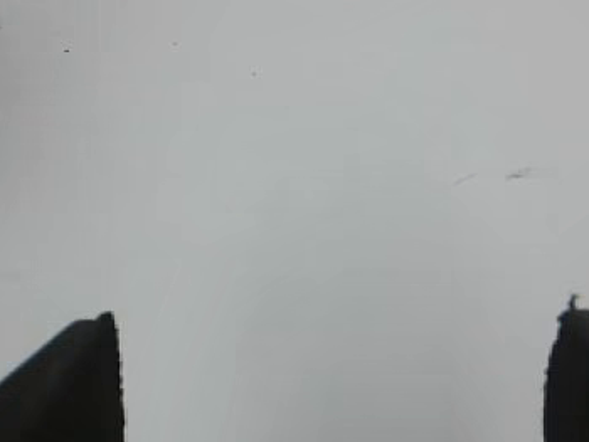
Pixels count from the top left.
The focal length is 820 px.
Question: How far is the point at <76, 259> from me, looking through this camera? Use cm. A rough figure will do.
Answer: approximately 37 cm

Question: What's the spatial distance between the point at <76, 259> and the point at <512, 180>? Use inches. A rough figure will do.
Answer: approximately 8 in

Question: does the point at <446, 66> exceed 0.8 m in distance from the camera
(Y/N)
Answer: N

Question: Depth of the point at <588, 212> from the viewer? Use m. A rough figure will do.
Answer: approximately 0.38 m

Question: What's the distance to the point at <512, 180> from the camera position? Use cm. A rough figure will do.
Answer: approximately 39 cm

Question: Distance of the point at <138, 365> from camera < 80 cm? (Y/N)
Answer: Y

